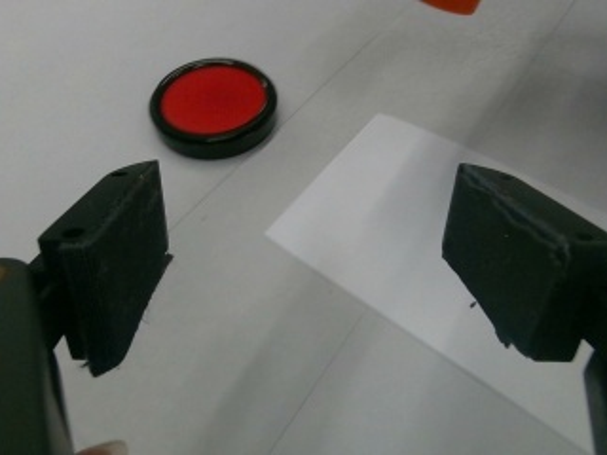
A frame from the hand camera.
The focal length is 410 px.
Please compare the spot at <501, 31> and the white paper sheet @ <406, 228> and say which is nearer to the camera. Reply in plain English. Of the spot at <501, 31> and the white paper sheet @ <406, 228>, the one in front from the camera's view is the white paper sheet @ <406, 228>.
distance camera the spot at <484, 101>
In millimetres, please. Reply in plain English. The spot at <484, 101> is at a depth of 241 mm.
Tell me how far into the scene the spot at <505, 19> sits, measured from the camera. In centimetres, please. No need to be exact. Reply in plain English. Seen from the camera, the spot at <505, 19> lies at a depth of 29 cm.
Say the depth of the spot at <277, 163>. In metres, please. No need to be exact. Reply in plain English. Relative to the camera, the spot at <277, 163> sits at a depth of 0.21 m.
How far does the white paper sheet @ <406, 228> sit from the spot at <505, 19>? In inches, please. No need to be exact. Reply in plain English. The spot at <505, 19> and the white paper sheet @ <406, 228> sit about 8 in from each other.
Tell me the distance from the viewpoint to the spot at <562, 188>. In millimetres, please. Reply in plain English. The distance between the lens and the spot at <562, 188> is 207 mm.
